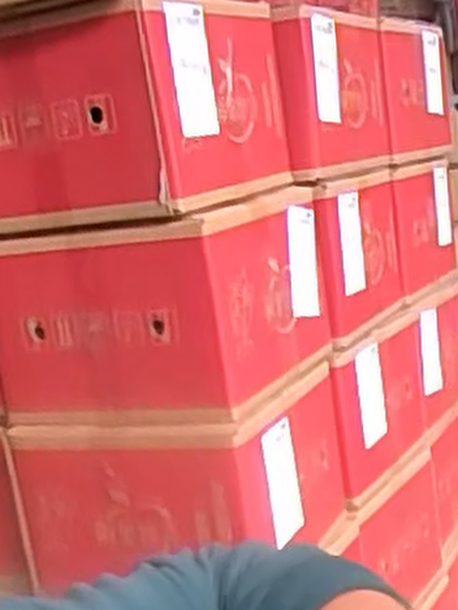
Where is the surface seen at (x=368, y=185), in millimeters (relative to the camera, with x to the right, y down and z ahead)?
(197, -167, 1415)

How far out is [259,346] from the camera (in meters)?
1.091

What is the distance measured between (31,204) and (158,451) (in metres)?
0.300

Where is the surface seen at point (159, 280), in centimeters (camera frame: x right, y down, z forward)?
(-7.2, -2.5, 105.2)

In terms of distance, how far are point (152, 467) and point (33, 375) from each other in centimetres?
18.0

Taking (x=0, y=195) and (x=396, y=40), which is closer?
(x=0, y=195)

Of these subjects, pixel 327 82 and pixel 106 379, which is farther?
pixel 327 82

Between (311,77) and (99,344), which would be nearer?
(99,344)

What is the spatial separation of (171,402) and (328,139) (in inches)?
17.23

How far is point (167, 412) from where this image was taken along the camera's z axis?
1076 mm

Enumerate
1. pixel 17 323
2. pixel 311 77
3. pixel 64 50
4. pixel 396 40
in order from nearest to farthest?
pixel 64 50 → pixel 17 323 → pixel 311 77 → pixel 396 40

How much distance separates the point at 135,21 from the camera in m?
0.990

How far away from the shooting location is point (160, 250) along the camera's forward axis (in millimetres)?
1038

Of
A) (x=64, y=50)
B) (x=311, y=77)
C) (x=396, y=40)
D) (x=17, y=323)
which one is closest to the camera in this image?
(x=64, y=50)

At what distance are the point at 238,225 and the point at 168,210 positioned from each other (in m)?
0.084

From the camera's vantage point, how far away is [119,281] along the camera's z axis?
1.076m

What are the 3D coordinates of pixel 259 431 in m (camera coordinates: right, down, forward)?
(0.033, 0.135, 1.068)

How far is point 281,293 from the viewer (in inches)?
45.35

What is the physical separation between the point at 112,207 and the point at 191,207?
0.084 meters

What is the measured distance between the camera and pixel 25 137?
108.7 centimetres

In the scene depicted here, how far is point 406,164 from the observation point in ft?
5.198

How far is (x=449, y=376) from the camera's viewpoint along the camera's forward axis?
66.08 inches

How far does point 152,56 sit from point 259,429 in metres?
0.397
